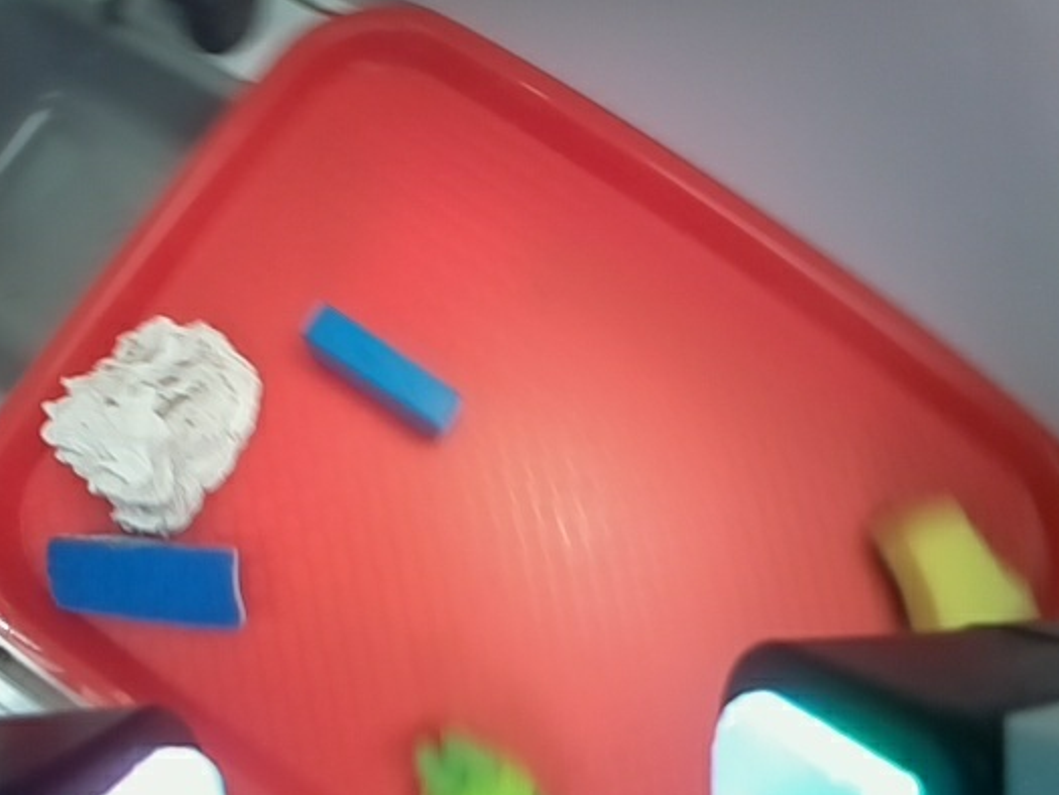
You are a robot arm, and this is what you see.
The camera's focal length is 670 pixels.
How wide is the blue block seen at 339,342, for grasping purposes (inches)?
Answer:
0.7 inches.
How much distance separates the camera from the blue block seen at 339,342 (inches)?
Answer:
9.0 inches.
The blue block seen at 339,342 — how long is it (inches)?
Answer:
2.4 inches.
